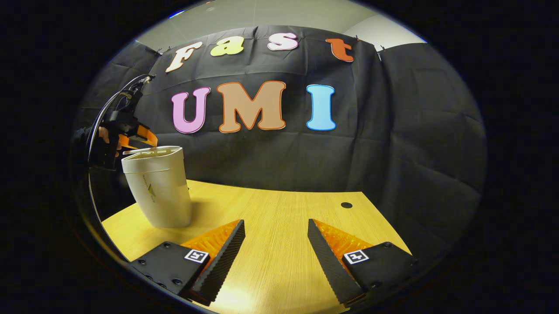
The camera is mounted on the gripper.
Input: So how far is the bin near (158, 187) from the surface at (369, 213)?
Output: roughly 73.3 cm
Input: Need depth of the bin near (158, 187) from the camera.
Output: roughly 29.3 cm
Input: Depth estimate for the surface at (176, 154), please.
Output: roughly 34.1 cm
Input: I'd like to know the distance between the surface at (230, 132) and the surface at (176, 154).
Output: roughly 39.5 cm
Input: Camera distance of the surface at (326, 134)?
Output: roughly 66.5 cm
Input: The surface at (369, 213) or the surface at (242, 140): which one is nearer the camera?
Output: the surface at (369, 213)
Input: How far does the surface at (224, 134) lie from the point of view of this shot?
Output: roughly 69.9 cm
